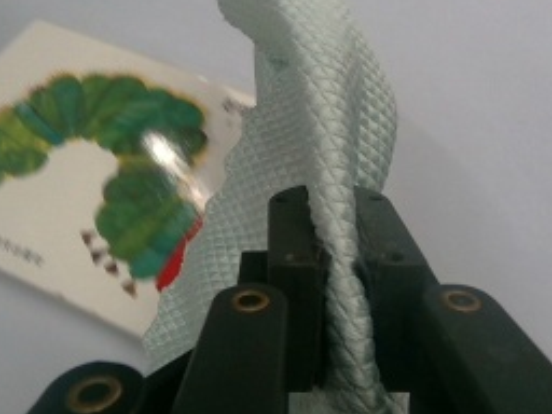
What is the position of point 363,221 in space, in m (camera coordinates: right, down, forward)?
(0.016, 0.003, 0.086)

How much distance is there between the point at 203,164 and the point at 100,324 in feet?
0.272

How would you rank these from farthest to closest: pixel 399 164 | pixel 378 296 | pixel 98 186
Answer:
pixel 399 164 → pixel 98 186 → pixel 378 296

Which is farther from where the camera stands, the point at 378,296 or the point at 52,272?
the point at 52,272

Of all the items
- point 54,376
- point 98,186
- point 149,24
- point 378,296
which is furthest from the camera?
point 149,24

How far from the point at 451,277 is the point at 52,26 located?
0.804 feet

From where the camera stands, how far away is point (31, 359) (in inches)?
7.47

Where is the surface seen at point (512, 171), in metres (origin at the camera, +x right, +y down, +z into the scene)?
(0.122, -0.018, 0.238)

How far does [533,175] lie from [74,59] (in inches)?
9.70

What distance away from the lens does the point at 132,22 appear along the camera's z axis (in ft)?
0.933

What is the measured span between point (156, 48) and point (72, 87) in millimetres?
59

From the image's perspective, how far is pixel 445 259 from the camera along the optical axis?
0.702 ft

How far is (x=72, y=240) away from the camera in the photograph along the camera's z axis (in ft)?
0.658

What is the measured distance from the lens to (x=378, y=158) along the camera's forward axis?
111 mm

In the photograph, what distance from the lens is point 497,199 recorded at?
23.0 centimetres

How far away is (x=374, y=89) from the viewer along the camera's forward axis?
11.0 centimetres

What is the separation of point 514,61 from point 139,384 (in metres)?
0.293

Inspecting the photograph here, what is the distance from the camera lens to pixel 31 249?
0.198 metres

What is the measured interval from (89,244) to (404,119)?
0.558 feet

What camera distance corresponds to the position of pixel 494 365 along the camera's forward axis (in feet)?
0.181

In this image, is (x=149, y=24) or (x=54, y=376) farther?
(x=149, y=24)

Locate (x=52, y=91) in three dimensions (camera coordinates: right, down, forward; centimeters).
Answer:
(-11.2, -5.8, 23.6)

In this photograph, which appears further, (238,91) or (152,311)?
(238,91)
